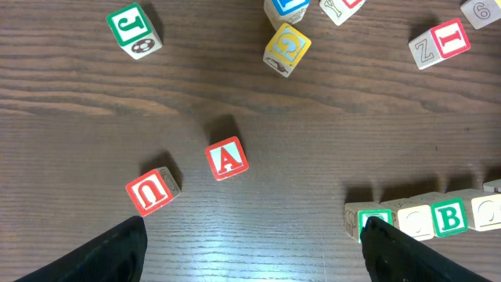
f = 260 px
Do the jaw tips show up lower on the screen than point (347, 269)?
No.
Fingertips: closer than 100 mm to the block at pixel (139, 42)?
No.
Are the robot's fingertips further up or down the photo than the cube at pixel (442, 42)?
Down.
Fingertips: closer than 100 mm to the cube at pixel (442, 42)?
No.
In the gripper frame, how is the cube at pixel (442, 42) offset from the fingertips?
170 mm to the right / 53 mm up / 170 mm forward.
